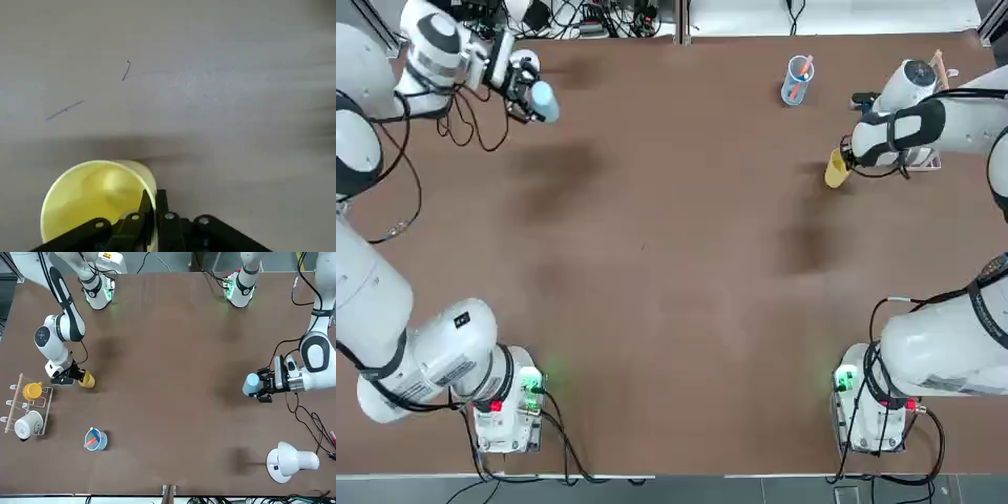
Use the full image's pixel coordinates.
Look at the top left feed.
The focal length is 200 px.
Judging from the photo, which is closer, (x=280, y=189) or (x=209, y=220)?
(x=209, y=220)

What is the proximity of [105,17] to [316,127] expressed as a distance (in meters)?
0.24

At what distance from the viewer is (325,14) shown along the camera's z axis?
0.20m

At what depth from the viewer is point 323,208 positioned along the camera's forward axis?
0.21m

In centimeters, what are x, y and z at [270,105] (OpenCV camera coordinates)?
(10.4, -2.1, 20.5)

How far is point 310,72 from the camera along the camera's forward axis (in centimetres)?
20.3

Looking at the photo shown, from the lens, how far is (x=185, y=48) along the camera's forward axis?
0.20m

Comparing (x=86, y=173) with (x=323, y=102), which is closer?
(x=86, y=173)

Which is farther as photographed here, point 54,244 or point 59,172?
point 59,172

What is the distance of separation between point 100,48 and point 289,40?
0.19 meters

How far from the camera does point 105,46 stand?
202 mm

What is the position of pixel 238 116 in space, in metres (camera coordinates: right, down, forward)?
(0.071, -0.010, 0.206)

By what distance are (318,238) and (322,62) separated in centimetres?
18.2

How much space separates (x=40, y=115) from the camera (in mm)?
206

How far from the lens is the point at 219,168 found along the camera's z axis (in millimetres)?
209

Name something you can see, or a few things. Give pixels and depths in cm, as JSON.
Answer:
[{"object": "yellow cup", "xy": [94, 200], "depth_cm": 17.9}]

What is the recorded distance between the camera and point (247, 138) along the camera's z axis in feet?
0.68
